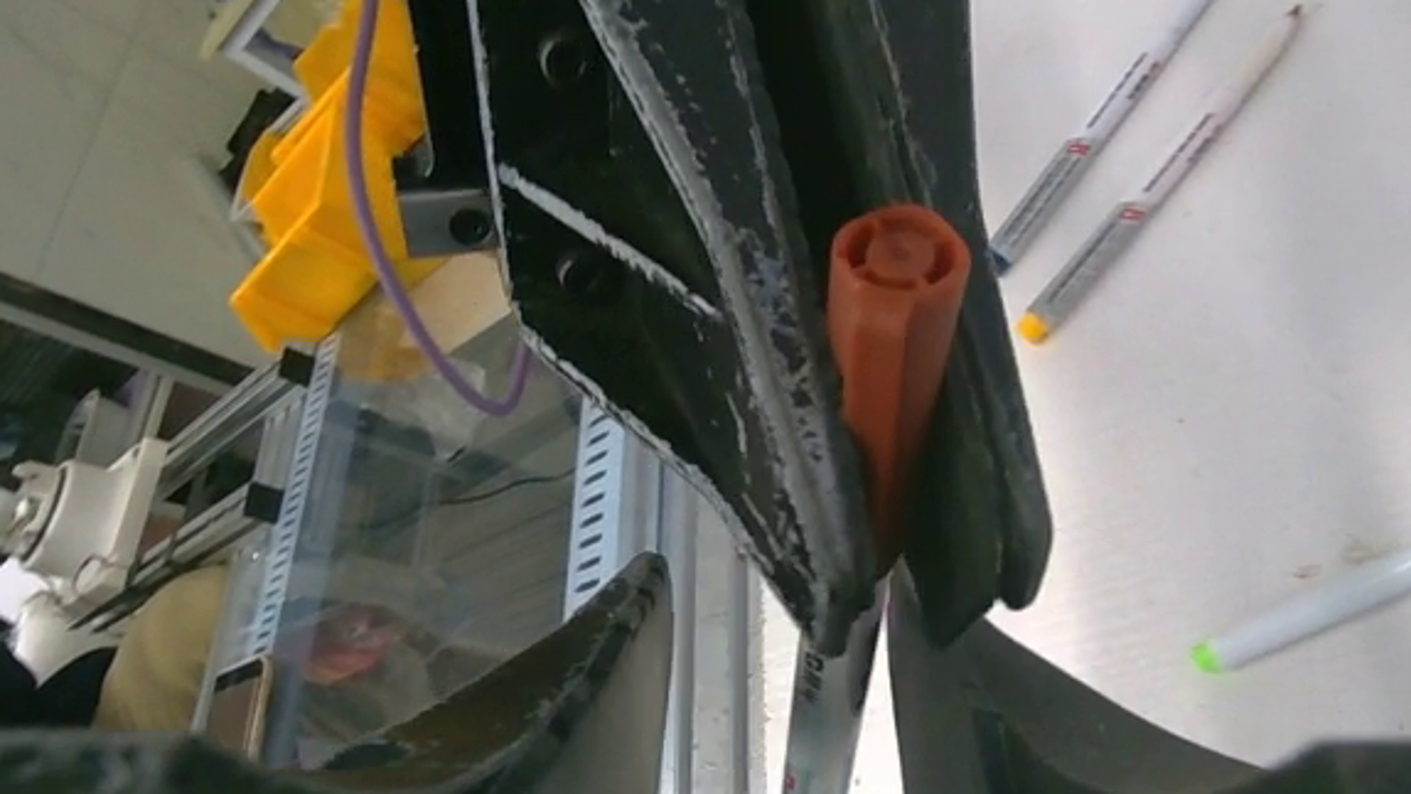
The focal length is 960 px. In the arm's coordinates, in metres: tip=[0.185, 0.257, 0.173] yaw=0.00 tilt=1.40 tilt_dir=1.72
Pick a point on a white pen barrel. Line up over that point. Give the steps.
White pen barrel: pixel (1395, 576)
Where the gripper would land: (1158, 727)
Offset right in the picture: about 0.065 m
Offset up in the picture: about 0.028 m
Picture right, in the arm's axes = (cos(yaw), sin(yaw)) = (cos(0.00), sin(0.00)) = (1.000, 0.000)
Picture up, in the arm's axes = (-sin(yaw), cos(yaw)) = (0.000, 1.000)
Move = offset right * picture right + offset up * picture up = 0.065 * (1.000, 0.000) + 0.028 * (0.000, 1.000) = (0.065, 0.028) m
New position = tip + move = (0.185, 0.257) + (0.065, 0.028) = (0.250, 0.285) m
Distance to move = sqrt(0.065^2 + 0.028^2) = 0.071 m
Lined up to begin with (within 0.02 m)? 0.071 >= 0.02, so no
